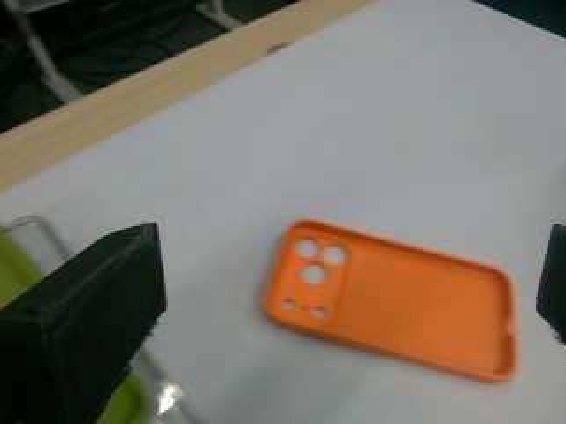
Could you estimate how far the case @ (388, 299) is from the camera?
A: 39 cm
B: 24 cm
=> B
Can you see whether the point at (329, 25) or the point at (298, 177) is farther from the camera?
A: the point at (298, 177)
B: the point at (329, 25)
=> B
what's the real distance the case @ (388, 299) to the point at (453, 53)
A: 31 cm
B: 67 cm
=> A
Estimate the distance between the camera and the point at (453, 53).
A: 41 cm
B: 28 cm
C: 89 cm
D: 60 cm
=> A
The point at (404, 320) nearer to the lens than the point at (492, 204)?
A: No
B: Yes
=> B
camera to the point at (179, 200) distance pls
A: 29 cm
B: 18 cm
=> A
